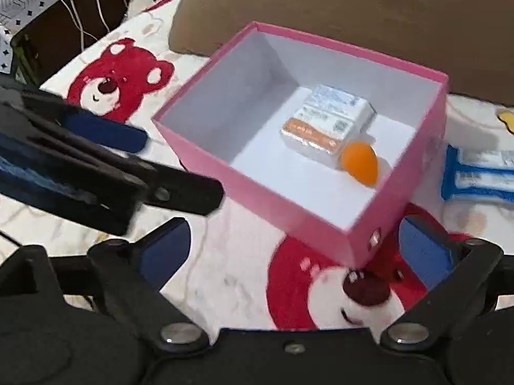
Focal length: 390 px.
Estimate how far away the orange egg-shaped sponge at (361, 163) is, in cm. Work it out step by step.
True span ≈ 3.9 cm
Opposite edges: (352, 177), (373, 149)
Span in pixels = √((373 - 352)² + (177 - 149)²) = 35 px
Depth = focal length × true span / span in pixels = 390 × 3.9 / 35 = 43.5 cm
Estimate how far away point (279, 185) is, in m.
0.46
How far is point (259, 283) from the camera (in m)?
0.39
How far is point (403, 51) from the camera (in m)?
0.47
